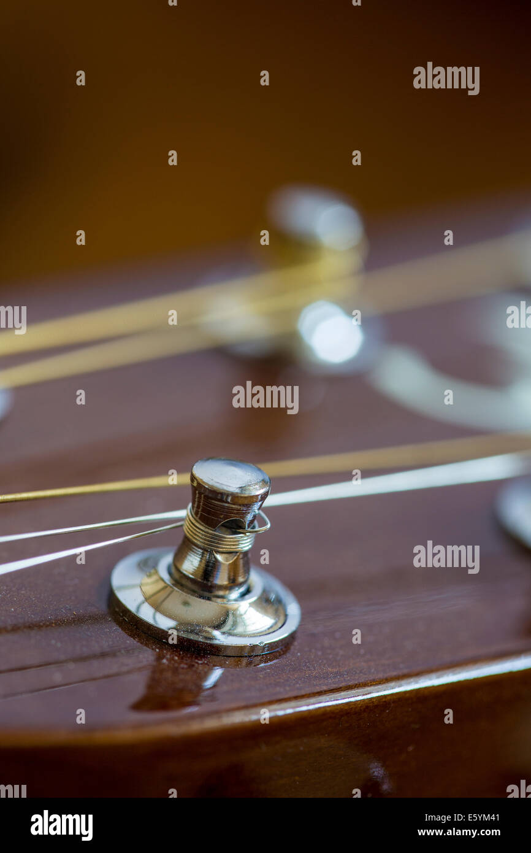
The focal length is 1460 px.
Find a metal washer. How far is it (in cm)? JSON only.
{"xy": [205, 610], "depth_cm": 9.9}
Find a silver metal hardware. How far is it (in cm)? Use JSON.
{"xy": [211, 571], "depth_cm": 10.0}
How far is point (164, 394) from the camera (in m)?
0.138
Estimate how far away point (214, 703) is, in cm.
9.3
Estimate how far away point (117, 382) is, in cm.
13.8
